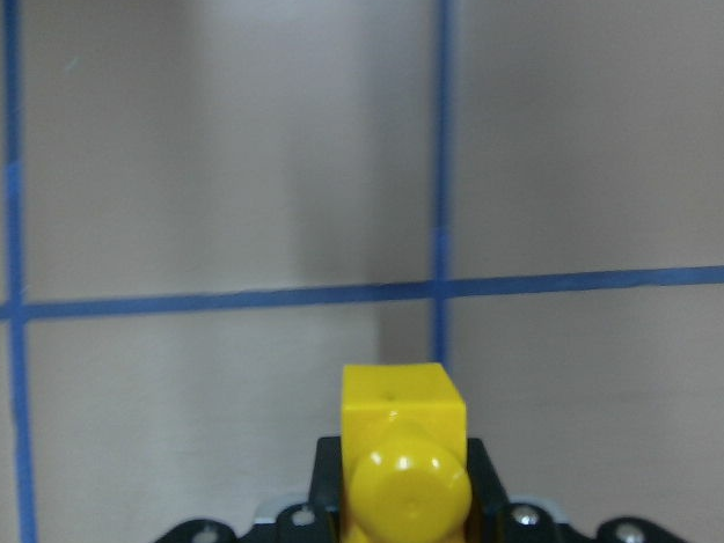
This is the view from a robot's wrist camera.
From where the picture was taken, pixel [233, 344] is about 12.0 inches away.
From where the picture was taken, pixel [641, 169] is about 12.1 inches away.
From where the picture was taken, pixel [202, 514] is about 12.2 inches away.
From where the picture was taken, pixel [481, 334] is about 12.2 inches away.
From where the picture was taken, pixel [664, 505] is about 12.5 inches away.
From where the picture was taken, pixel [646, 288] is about 12.3 inches away.
